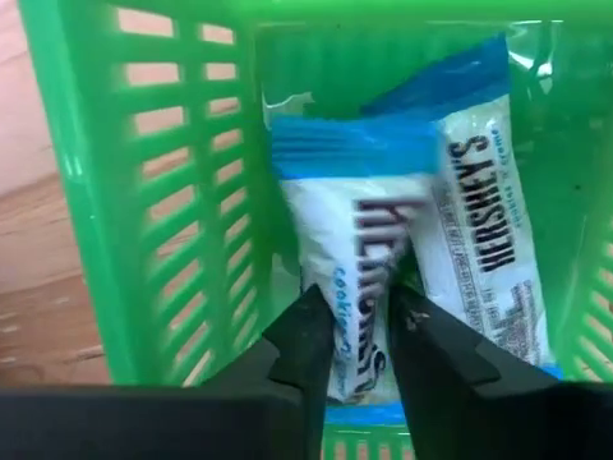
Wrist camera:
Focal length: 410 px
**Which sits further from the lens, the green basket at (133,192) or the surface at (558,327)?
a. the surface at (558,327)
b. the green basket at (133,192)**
a. the surface at (558,327)

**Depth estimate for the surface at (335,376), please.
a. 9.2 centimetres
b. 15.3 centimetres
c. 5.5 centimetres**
a. 9.2 centimetres

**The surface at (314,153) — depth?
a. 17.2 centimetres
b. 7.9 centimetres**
b. 7.9 centimetres

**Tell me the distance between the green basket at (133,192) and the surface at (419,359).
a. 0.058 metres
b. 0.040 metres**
a. 0.058 metres

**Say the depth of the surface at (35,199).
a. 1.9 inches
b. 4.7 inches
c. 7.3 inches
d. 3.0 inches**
b. 4.7 inches

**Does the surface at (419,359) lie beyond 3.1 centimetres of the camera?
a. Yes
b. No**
a. Yes

